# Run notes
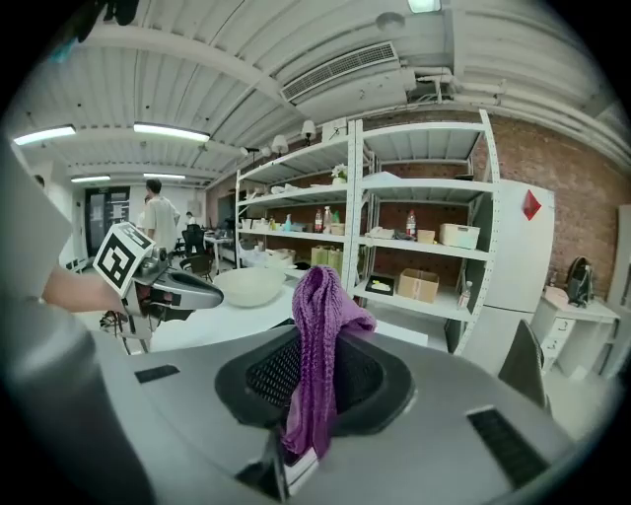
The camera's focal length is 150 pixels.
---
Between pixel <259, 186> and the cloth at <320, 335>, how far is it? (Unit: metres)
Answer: 2.905
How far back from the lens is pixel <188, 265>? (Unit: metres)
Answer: 1.777
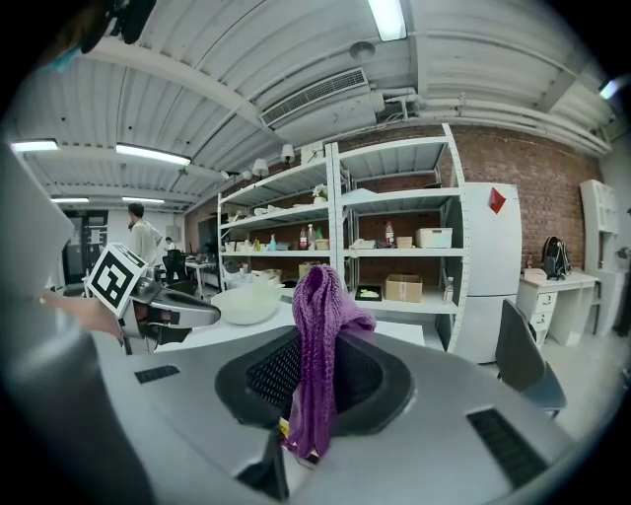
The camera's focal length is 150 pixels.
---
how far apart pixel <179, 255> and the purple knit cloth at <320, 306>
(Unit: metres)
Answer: 3.907
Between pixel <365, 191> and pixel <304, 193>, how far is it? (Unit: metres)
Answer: 1.194
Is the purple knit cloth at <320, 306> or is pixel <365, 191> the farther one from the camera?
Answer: pixel <365, 191>
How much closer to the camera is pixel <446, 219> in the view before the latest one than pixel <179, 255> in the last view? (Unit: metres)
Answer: 1.418
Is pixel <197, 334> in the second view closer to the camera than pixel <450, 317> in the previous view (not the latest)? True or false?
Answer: true
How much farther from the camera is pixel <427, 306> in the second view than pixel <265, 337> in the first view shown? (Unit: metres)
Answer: 0.861
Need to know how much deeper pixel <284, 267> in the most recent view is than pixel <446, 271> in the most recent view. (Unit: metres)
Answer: 1.158
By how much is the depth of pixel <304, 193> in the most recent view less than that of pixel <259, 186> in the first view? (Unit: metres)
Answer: 0.410
